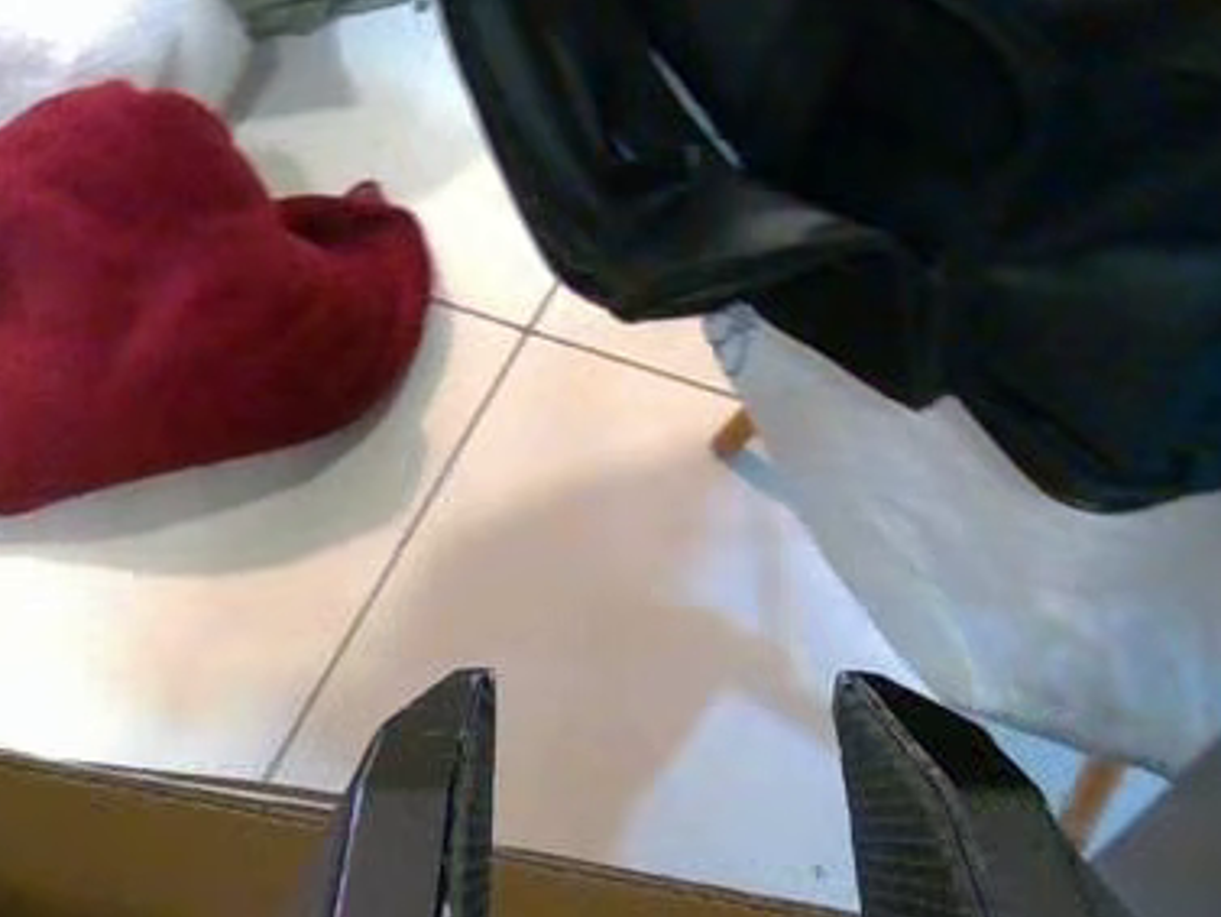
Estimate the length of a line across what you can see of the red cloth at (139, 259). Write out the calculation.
Real size ≈ 24.1 cm
Opposite edges: (97, 89), (191, 463)
Size in the image = √((191 - 97)² + (463 - 89)²) = 386 px
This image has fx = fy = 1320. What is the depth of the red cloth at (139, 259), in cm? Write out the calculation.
Depth = focal length · real size / size in the image = 1320 · 24.1 / 386 = 82.4 cm
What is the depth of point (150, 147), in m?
0.816
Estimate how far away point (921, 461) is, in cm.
54.1
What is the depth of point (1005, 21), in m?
0.319
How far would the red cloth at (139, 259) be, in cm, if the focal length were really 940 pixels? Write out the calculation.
Depth = focal length · real size / size in the image = 940 · 24.1 / 386 = 58.7 cm
